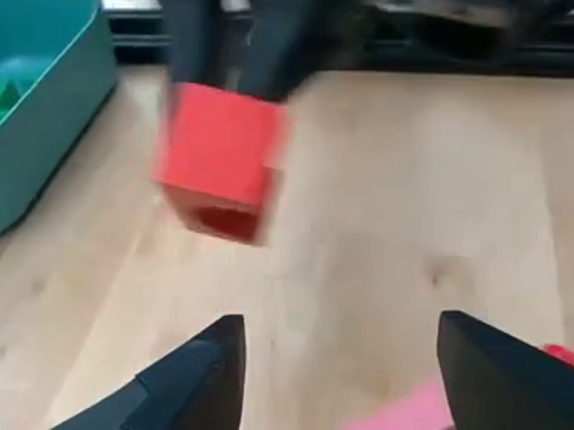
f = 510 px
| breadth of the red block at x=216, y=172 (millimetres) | 30 |
